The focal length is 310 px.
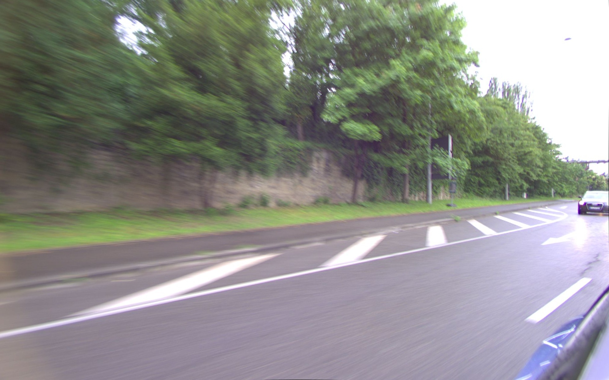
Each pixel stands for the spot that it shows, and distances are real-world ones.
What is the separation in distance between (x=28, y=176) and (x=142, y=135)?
375cm

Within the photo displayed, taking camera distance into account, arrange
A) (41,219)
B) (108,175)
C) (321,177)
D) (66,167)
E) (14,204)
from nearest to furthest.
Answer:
(41,219), (14,204), (66,167), (108,175), (321,177)

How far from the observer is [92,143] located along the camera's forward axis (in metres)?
10.5

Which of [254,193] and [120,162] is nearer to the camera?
[120,162]

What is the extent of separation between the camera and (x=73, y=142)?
937 cm

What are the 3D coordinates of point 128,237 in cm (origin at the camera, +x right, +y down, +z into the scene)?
(-431, 123, 791)

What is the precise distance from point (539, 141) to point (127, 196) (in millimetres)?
49540

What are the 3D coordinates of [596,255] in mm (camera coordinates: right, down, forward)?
(6848, 1542, 7279)

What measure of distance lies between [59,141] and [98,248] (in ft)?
13.7

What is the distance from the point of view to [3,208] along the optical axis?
31.9 feet

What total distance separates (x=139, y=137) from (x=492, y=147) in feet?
122

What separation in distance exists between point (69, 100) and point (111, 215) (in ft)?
13.4

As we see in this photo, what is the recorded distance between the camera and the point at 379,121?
16.7 meters

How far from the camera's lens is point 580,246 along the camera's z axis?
845 cm

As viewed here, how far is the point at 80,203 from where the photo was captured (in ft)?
36.4

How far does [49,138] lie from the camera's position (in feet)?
28.0

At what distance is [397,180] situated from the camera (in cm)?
2578

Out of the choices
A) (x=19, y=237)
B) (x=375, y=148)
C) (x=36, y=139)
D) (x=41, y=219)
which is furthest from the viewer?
(x=375, y=148)

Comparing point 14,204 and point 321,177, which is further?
point 321,177

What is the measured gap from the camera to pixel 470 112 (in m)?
24.1

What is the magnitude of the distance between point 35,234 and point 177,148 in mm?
3909

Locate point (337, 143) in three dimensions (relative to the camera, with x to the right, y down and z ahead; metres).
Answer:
(2.55, -2.86, 21.89)

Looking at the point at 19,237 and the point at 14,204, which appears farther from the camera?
the point at 14,204
